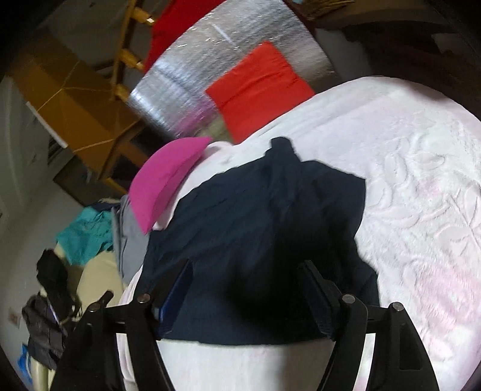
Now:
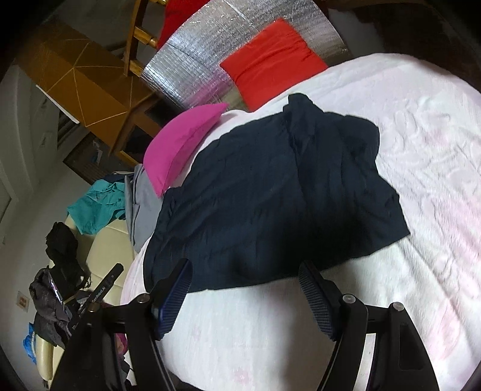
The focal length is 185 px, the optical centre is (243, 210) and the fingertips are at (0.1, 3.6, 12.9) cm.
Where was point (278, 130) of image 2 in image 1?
[258, 184]
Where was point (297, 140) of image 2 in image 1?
[276, 205]
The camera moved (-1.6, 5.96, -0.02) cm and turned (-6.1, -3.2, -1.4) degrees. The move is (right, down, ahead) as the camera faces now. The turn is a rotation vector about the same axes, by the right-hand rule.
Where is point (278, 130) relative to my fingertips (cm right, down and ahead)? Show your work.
In image 1: (258, 184)
Lens distortion: too large to triangulate
Estimated depth ≈ 27.6 cm
Right of the camera ≈ 5.7 cm
Down from the camera ≈ -12.9 cm
From the fingertips = (right, down, depth) - fingertips = (5.7, -12.9, 27.6) - (0.1, 3.6, 12.9) = (5.6, -16.5, 14.7) cm
Is that point where the fingertips would close? no
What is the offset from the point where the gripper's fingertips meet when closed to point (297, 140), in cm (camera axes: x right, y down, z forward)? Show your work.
In image 1: (276, 205)
Lens distortion: too large to triangulate
Estimated depth ≈ 21.5 cm
Right of the camera ≈ 6.9 cm
Down from the camera ≈ -8.9 cm
From the fingertips = (right, down, depth) - fingertips = (6.9, -8.9, 21.5) - (0.1, 3.6, 12.9) = (6.8, -12.5, 8.6) cm
Is that point where the fingertips would close? no
